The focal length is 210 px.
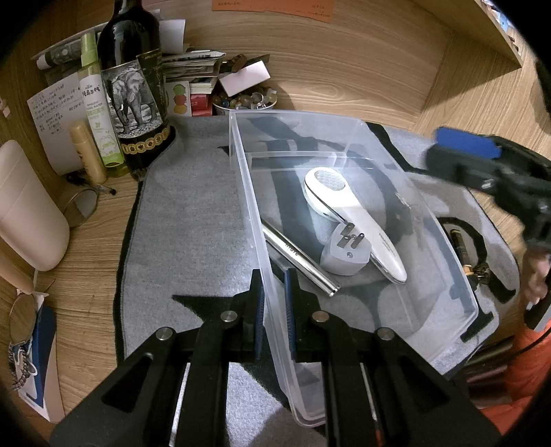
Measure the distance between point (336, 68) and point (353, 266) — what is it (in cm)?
38.4

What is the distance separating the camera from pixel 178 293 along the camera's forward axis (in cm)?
15.9

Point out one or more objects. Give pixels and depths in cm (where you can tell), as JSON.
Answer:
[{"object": "grey plug", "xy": [346, 253], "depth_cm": 16.8}, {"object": "clear bin", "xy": [458, 272]}, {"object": "metal tube", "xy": [298, 257], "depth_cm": 17.8}]

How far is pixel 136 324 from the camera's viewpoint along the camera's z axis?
0.136m

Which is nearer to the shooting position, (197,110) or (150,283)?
(150,283)

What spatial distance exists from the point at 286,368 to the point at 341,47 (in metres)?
0.470

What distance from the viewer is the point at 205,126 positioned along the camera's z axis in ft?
0.865

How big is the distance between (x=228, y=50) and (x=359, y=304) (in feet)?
1.370

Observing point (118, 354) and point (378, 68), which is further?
point (378, 68)

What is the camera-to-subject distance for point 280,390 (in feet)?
0.405

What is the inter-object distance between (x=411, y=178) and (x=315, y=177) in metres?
0.224

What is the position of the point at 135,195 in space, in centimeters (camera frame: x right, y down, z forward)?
(-17.7, -3.4, 22.4)

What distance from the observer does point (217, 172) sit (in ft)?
0.797

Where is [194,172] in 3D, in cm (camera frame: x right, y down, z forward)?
(-9.8, -6.0, 23.8)

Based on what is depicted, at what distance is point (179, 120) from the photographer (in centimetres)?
25.2

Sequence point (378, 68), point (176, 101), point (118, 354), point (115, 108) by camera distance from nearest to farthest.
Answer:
point (118, 354) → point (115, 108) → point (176, 101) → point (378, 68)

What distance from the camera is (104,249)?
0.583ft

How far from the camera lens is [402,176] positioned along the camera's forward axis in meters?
0.184
